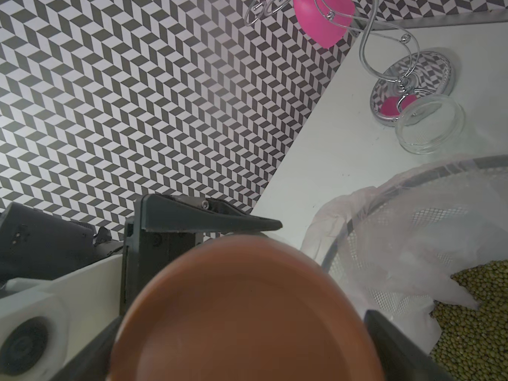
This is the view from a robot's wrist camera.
Prompt: Seen from my wrist camera, is the orange lid above or below my line, and how far? (Unit: mm) No need to be exact. Spell it out.
Response: up twenty millimetres

